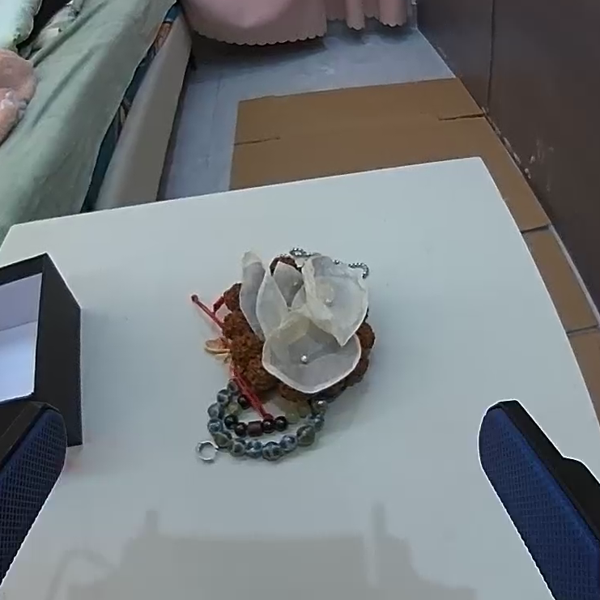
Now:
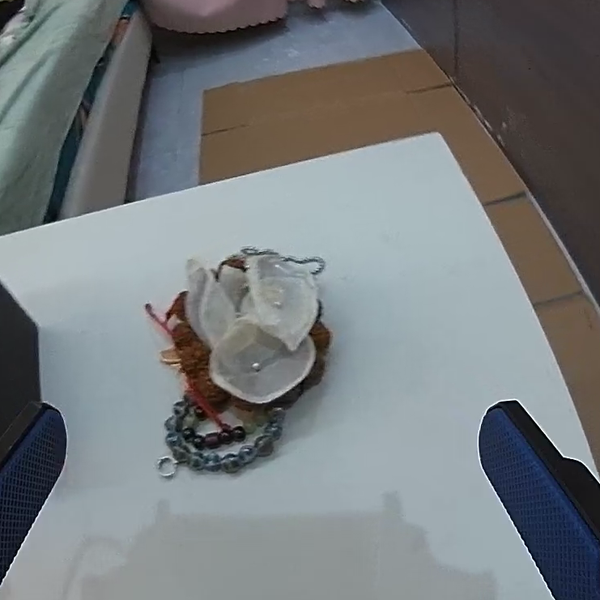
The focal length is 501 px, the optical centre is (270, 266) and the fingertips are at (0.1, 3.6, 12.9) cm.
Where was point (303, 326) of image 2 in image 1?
[353, 324]
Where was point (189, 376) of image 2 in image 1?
[238, 365]
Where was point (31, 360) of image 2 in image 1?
[72, 341]
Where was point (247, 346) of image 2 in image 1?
[298, 339]
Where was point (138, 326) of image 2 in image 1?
[184, 316]
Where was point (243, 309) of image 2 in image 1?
[295, 304]
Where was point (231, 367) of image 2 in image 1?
[281, 357]
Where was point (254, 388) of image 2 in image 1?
[303, 378]
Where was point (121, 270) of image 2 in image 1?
[167, 261]
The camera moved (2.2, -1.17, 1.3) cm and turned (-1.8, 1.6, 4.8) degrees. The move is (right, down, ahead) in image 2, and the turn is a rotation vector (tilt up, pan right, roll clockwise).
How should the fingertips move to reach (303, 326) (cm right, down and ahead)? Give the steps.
In image 1: (353, 324)
Lens distortion: small
Corrected for the turn = (353, 324) rotated by (1.8, -1.6, -4.8) degrees = (342, 301)
Parallax in x = 342 - 303 = 39 px
Pixels from centre = 342 - 270 = 72 px
Depth = (focal length * move right - pixels from centre * move ahead) / parallax = (501 * 2.2 - 72 * 1.3) / 39 = (1102.2 - 93.6) / 39 = 1008.6 / 39 = 25.9 cm
Right of the camera = (x - centre x) * depth / focal length = (303 - 270) * 25.9 / 501 = 1.7 cm
Down from the camera = (y - centre y) * depth / focal length = (326 - 266) * 25.9 / 501 = 3.1 cm
From the fingertips = (right, down, depth) - fingertips = (1.7, 3.1, 25.9) - (0.1, 3.6, 12.9) = (1.6, -0.5, 13.0) cm
Between the fingers? no
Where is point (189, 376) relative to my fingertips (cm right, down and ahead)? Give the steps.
In image 1: (238, 365)
Lens distortion: small
Corrected for the turn = (238, 365) rotated by (1.8, -1.6, -4.8) degrees = (232, 352)
Parallax in x = 232 - 189 = 43 px
Pixels from centre = 232 - 270 = -38 px
Depth = (focal length * move right - pixels from centre * move ahead) / parallax = (501 * 2.2 - (-38) * 1.3) / 43 = (1102.2 - (-49.4)) / 43 = 1151.6 / 43 = 26.8 cm
Right of the camera ~ -4.4 cm
Down from the camera ~ 6.1 cm
From the fingertips = (right, down, depth) - fingertips = (-4.4, 6.1, 26.8) - (0.1, 3.6, 12.9) = (-4.5, 2.5, 13.9) cm
Between the fingers? no
